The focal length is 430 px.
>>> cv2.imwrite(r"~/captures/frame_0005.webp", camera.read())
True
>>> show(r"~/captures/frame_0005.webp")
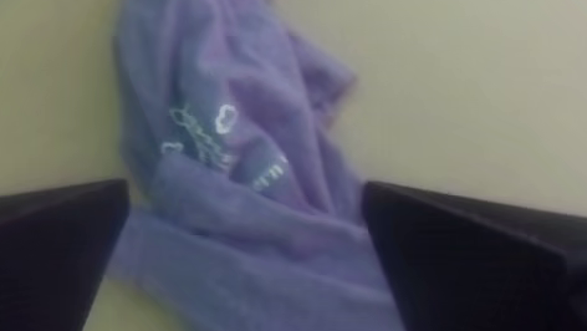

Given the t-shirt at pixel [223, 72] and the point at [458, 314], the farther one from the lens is the t-shirt at pixel [223, 72].
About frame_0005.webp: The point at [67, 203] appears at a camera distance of 0.078 metres.
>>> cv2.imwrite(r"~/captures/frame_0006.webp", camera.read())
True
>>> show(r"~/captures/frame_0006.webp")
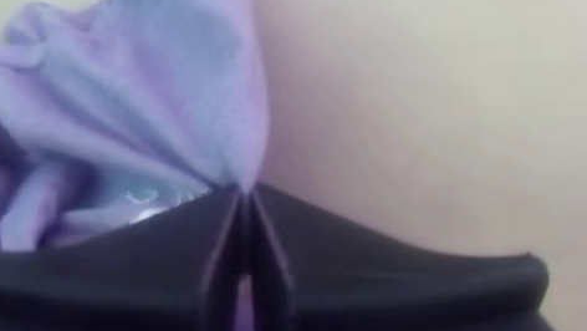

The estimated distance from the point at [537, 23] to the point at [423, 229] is 0.102 metres.
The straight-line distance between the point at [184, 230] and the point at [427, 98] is 0.134 metres.
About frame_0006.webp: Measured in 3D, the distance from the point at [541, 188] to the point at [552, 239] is 0.023 metres.
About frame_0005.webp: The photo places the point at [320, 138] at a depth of 0.276 metres.
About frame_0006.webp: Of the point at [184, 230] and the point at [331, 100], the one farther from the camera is the point at [331, 100].
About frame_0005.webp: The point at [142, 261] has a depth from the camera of 0.253 metres.
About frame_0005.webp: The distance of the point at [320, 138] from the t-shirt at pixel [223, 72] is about 0.079 metres.
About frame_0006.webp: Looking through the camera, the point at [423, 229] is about 0.173 metres away.
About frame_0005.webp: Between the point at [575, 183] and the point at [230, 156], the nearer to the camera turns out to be the point at [230, 156].
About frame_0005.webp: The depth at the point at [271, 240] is 0.246 metres.
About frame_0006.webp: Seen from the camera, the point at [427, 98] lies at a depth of 0.173 metres.
